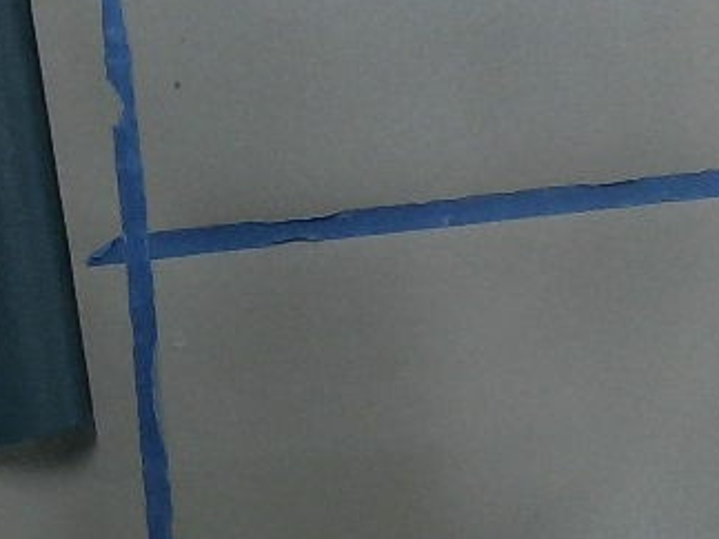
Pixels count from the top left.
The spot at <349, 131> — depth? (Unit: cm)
around 37.2 cm
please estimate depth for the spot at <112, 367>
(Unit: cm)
around 38.2 cm
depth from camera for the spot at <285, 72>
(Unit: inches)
around 14.8 in
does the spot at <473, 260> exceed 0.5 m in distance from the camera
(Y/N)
N
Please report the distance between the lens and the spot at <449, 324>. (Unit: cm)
around 36.7 cm
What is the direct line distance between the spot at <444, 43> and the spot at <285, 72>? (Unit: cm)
around 5.9 cm
